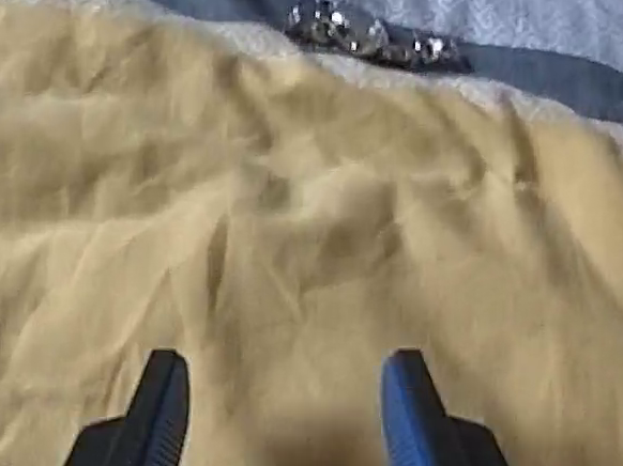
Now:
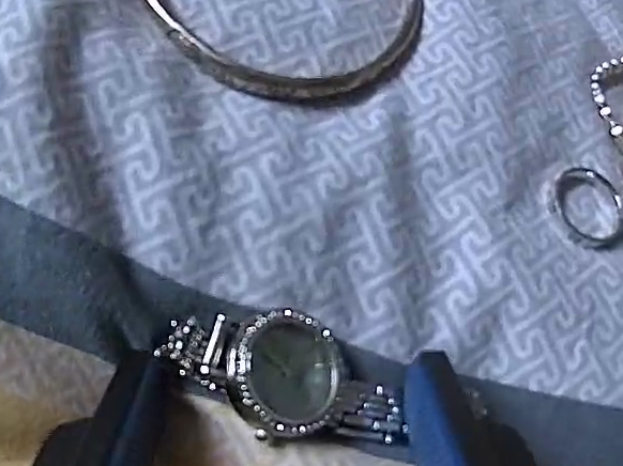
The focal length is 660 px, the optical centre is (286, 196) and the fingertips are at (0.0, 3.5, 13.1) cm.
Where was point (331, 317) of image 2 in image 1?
[374, 8]
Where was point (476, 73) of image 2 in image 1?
out of view
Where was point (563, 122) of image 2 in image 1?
out of view
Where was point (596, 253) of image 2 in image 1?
out of view
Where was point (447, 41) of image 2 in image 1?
out of view
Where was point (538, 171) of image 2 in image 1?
out of view
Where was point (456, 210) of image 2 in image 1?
out of view
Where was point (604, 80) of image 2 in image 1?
out of view
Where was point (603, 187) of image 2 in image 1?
out of view
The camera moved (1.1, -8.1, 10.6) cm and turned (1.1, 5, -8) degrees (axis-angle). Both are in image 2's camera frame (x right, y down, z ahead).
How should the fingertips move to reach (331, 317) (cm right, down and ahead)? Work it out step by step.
Same point in image 1: (374, 8)
Lens distortion: small
Without the rotation = (374, 8) rotated by (-1.1, -5, 8) degrees = (340, 33)
Disparity in y = 33 − 317 = -284 px
Pixels from centre = 33 − 196 = -163 px
Depth = (focal length × move down − pixels from centre × move ahead) ÷ disparity = (660 × (-8.1) − (-163) × 10.6) ÷ (-284) = (-5346 − (-1727.8)) ÷ (-284) = -3618.2 ÷ (-284) = 12.7 cm
Right of the camera = (x − centre x) × depth ÷ focal length = (331 − 286) × 12.7 ÷ 660 = 0.9 cm
Down from the camera = (y − centre y) × depth ÷ focal length = (317 − 196) × 12.7 ÷ 660 = 2.3 cm
Offset = (right, down, depth) − fingertips = (0.9, 2.3, 12.7) − (0.0, 3.5, 13.1) = (0.9, -1.2, -0.4) cm
Between the fingers? maybe
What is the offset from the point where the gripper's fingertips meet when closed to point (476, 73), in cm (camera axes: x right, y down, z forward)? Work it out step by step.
Same point in image 1: out of view, so can't triangulate
Depth by eye ≈ 15.4 cm
Right of the camera ≈ 4.6 cm
Down from the camera ≈ -3.0 cm
Offset = (right, down, depth) − fingertips = (4.6, -3.0, 15.4) − (0.0, 3.5, 13.1) = (4.6, -6.5, 2.3) cm
Between the fingers? no
